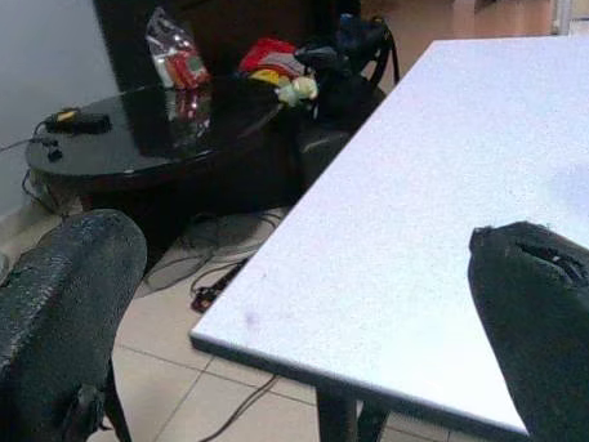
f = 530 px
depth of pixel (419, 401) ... 29.8 centimeters
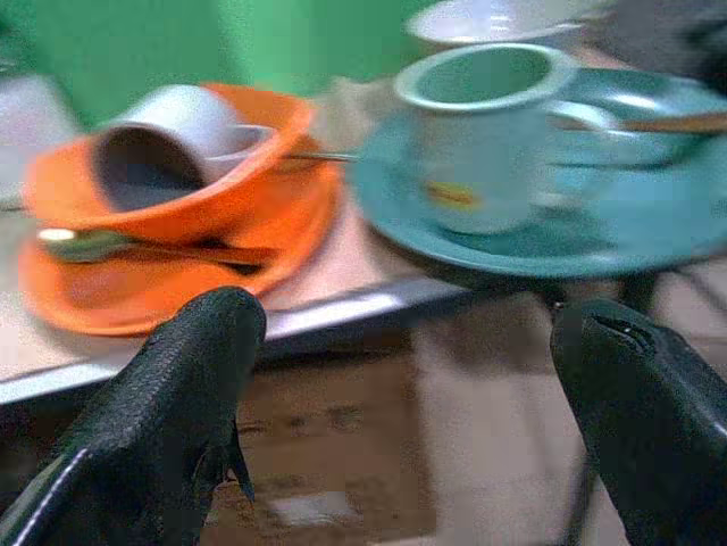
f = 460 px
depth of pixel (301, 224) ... 29.1 centimeters
